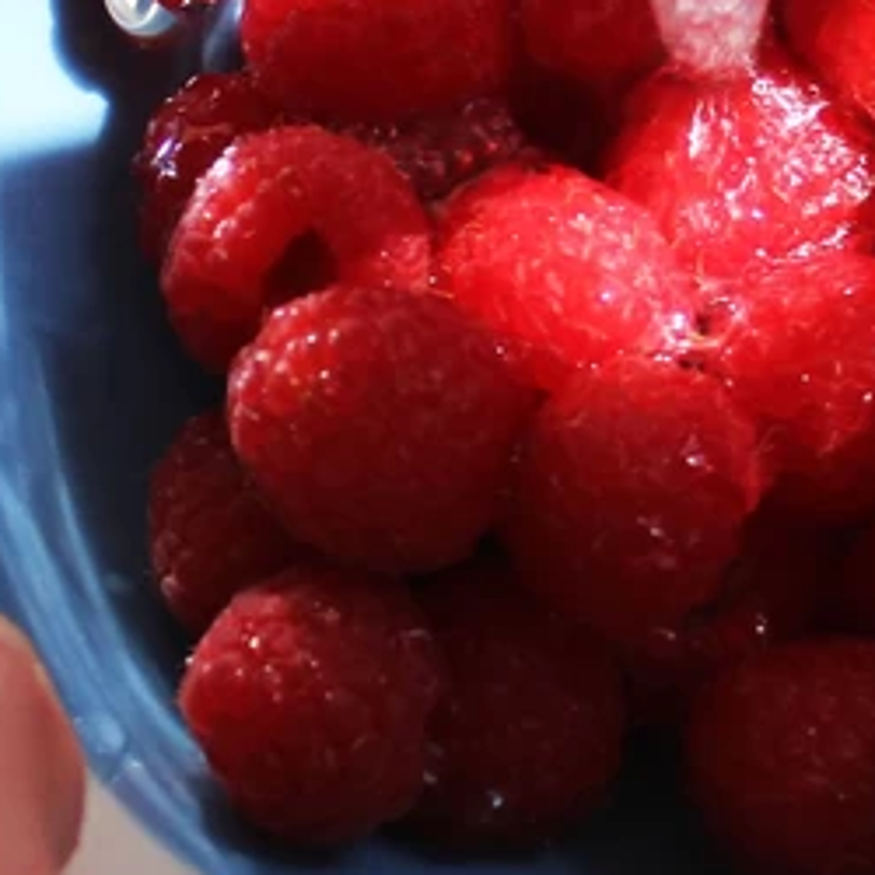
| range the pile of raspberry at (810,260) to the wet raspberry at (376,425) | 45 millimeters |
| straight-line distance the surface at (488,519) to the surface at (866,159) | 50 millimeters |
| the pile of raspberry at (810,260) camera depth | 380 millimeters |
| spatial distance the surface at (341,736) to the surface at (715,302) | 54 millimeters |
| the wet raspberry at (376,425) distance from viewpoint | 352 millimeters |
